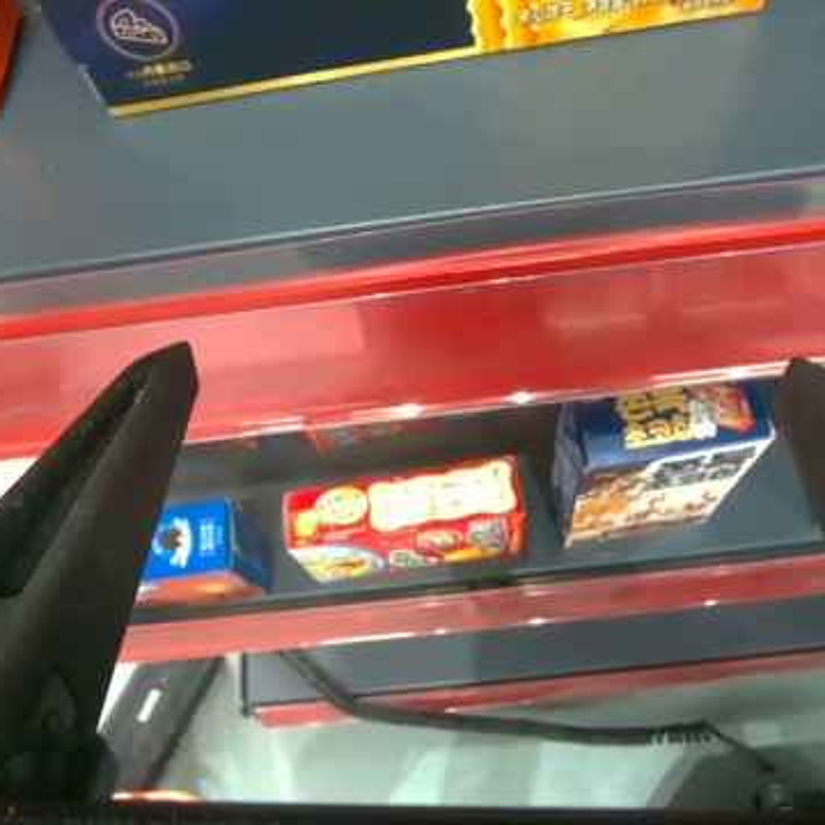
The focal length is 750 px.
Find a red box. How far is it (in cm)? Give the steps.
Position in the image: (434, 516)
Opposite edges: (286, 542), (523, 502)
Span in the image = √((523 - 286)² + (542 - 502)²) = 240 px
Actual span ≈ 14.5 cm
Depth = focal length × actual span / span in the image = 750 × 14.5 / 240 = 45.3 cm
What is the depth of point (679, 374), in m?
0.17
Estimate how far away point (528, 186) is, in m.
0.16
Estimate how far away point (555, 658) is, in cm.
82.5
